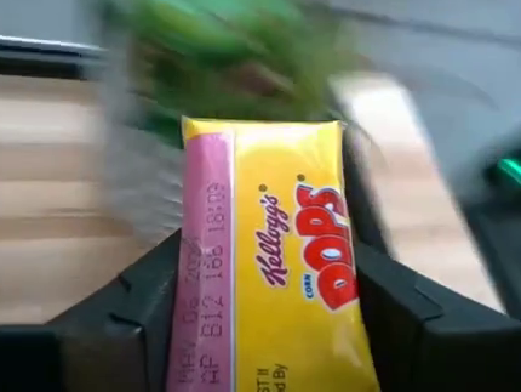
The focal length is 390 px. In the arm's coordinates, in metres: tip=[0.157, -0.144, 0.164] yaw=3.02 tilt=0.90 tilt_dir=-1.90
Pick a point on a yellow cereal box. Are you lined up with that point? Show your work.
Yellow cereal box: at (295, 246)
Where the gripper would land if lowered vertically: (262, 240)
Gap right in the image ~ -0.005 m (as if seen from straight overhead; perspective puts the point's pixel right of the landing spot)
Gap up in the image ~ -0.013 m
Image right, in the arm's axes = (cos(yaw), sin(yaw)) = (cos(3.02), sin(3.02)) = (-0.993, 0.121)
Image up, in the arm's axes = (-sin(yaw), cos(yaw)) = (-0.121, -0.993)
Move = gap right * image right + gap up * image up = -0.005 * (-0.993, 0.121) + (-0.013) * (-0.121, -0.993) = (0.007, 0.012) m
Goal = tip + move = (0.157, -0.144) + (0.007, 0.012) = (0.164, -0.132) m
Length of the move = sqrt(0.007**2 + 0.012**2) = 0.014 m
Lined up (within 0.02 m)? 0.014 < 0.02, so yes
